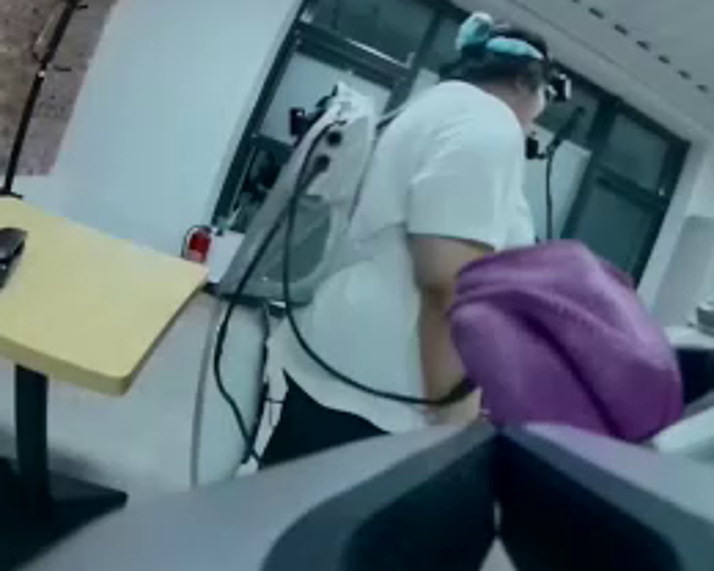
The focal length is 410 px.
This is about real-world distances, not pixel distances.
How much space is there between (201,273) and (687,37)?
300.0 cm

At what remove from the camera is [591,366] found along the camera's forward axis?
12.5 centimetres

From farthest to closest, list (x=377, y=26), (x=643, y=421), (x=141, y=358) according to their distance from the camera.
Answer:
1. (x=377, y=26)
2. (x=141, y=358)
3. (x=643, y=421)

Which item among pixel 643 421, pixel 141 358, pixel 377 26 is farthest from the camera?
pixel 377 26

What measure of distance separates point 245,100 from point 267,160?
444 millimetres

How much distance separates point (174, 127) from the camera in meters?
2.589

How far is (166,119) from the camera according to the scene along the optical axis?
101.20 inches

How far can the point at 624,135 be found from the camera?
2.797m

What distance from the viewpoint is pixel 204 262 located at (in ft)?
8.646

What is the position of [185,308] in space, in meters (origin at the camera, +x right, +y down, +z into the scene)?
(-0.355, 0.052, 0.883)

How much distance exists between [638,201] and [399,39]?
8.028 ft

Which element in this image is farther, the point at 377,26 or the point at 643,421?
the point at 377,26

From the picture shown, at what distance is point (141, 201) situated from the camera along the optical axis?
8.890 feet

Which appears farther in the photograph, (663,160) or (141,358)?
(663,160)

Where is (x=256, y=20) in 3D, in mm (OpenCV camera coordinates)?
(-733, -1652, 2410)

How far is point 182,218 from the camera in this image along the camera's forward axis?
2758 mm

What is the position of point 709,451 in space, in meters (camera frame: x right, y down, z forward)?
(0.118, 0.065, 0.108)

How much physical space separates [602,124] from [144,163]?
3.436 m

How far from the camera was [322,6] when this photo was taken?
259.3 centimetres

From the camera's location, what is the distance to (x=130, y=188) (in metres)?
2.678

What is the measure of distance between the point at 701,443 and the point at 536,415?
61 mm

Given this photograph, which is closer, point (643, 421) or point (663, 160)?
point (643, 421)

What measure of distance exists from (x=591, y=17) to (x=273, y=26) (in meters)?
2.186
